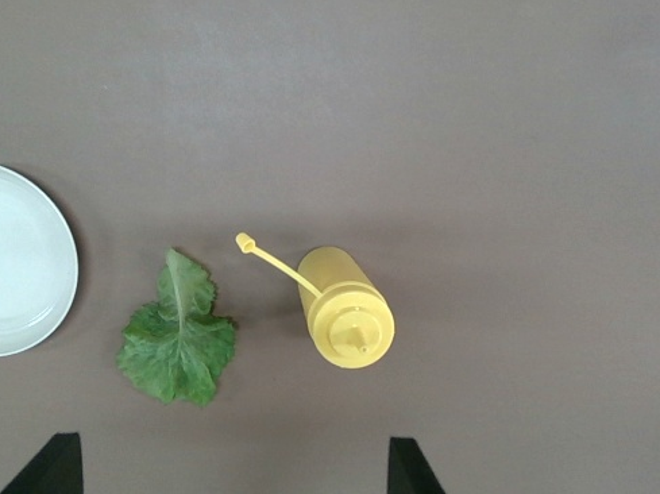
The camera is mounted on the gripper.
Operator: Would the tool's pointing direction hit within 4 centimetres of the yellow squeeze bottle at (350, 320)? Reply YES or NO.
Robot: NO.
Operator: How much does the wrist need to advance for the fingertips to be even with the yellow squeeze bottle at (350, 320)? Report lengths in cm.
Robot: 21.4 centimetres more.
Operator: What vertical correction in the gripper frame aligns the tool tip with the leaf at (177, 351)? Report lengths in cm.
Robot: The gripper should go 8.0 centimetres down.
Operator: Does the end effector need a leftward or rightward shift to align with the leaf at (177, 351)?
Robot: Left.
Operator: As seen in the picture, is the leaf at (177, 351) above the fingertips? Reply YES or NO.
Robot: YES.
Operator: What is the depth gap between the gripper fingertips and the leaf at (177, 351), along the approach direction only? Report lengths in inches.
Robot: About 14.6 inches.
